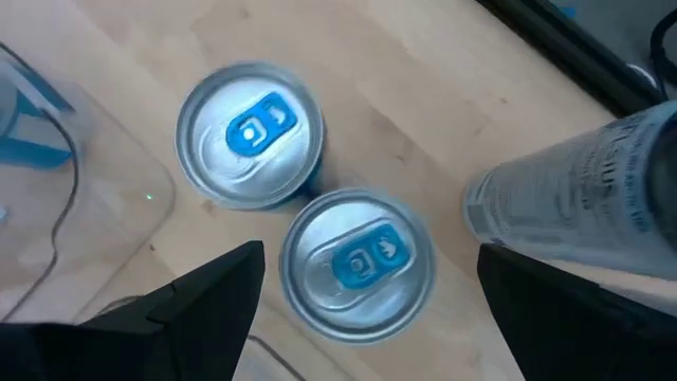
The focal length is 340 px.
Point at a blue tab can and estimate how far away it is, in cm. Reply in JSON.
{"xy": [250, 126], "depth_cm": 11.7}
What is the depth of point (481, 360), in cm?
23.7
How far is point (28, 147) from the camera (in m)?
0.212
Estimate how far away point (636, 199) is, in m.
0.095
